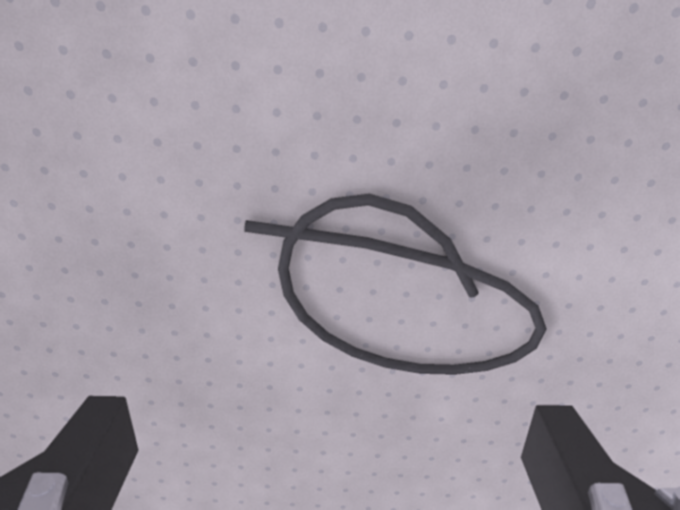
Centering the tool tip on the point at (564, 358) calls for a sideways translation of 9.5 centimetres to the right.
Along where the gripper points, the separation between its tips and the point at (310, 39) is 6.4 centimetres.
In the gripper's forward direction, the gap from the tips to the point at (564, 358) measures 6.5 centimetres.
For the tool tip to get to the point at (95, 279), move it 8.9 centimetres to the left, 0.9 centimetres up and 6.3 centimetres forward.
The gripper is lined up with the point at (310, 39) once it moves 0.7 centimetres to the left and 9.0 centimetres up.
